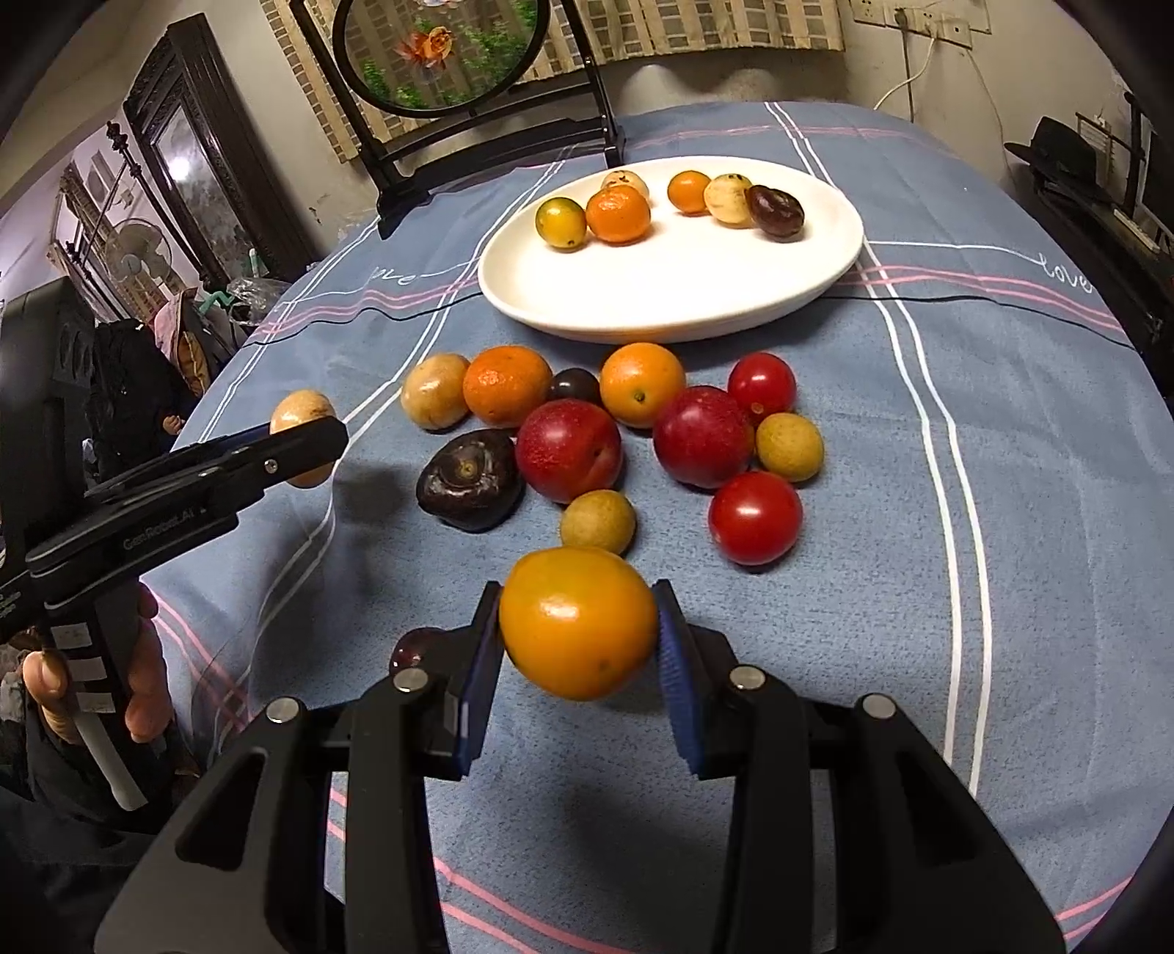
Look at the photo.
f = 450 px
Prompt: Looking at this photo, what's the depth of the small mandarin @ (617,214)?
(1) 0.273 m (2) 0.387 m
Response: (1)

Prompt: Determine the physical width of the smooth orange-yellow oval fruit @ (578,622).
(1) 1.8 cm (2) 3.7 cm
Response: (2)

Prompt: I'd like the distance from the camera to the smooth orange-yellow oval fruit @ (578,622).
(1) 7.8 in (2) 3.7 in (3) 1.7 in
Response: (2)

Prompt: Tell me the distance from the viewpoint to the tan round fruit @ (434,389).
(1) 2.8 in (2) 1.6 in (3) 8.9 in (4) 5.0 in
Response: (3)

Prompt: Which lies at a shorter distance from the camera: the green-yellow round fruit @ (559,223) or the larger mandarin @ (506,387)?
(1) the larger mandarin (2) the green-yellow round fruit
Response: (1)

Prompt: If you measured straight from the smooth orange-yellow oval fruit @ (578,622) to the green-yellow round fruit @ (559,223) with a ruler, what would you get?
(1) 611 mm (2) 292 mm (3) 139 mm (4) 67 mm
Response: (2)

